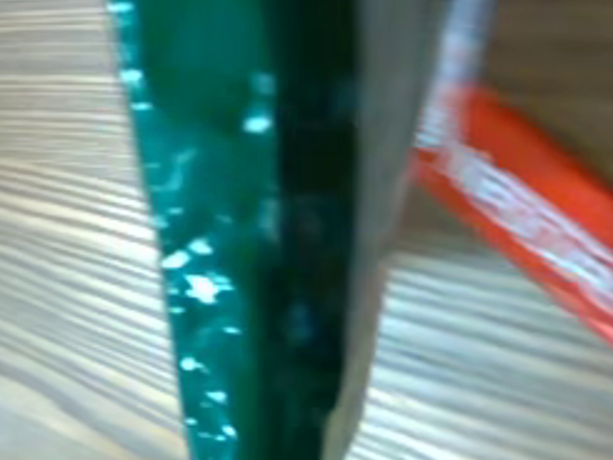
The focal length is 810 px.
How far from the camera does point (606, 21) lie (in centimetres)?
16.1

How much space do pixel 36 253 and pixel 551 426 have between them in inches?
8.01

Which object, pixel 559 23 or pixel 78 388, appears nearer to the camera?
pixel 559 23

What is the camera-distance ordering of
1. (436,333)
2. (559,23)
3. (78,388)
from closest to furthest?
(559,23) → (436,333) → (78,388)

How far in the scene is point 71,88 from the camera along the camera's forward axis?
25.7 centimetres

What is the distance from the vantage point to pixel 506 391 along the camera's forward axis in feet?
0.724

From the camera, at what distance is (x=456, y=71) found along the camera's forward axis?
18.3cm

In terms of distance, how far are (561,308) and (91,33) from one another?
0.153 m

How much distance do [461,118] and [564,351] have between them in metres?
0.065

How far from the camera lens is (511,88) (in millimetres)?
178

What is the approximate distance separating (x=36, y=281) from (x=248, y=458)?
0.285 meters

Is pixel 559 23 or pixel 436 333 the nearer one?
pixel 559 23

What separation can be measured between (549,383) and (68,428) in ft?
0.817

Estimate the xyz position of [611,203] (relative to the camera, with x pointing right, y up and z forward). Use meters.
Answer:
(0.064, 0.006, 0.177)

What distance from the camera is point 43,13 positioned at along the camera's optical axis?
24.7 cm

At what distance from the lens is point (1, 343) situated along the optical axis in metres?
0.375

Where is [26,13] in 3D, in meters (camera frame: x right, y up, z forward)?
(-0.089, 0.069, 0.251)

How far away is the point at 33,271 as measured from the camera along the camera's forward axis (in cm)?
32.6

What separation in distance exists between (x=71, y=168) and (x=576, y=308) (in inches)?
6.79

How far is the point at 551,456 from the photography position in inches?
8.79

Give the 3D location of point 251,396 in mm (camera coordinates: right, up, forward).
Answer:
(-4, -13, 62)

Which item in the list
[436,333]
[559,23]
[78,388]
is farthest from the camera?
[78,388]
